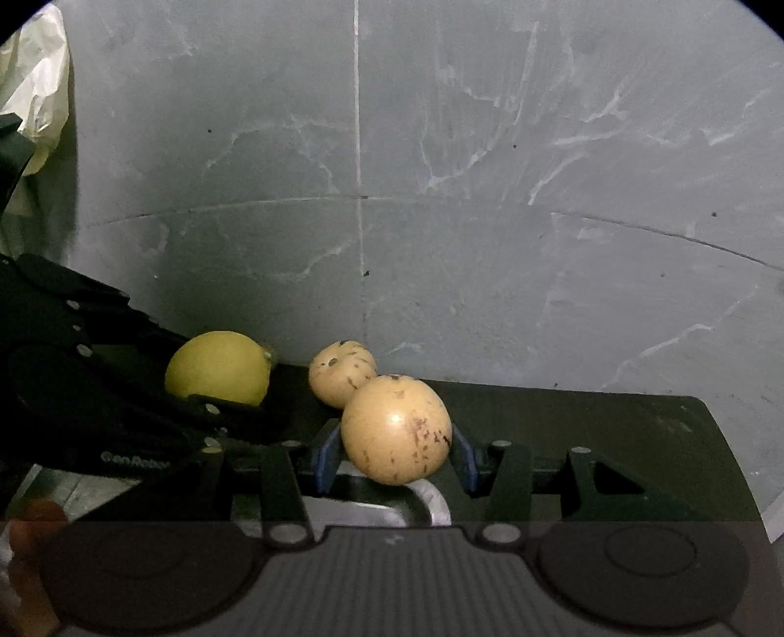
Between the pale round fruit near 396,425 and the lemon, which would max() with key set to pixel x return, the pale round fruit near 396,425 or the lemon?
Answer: the pale round fruit
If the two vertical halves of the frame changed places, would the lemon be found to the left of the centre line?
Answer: no
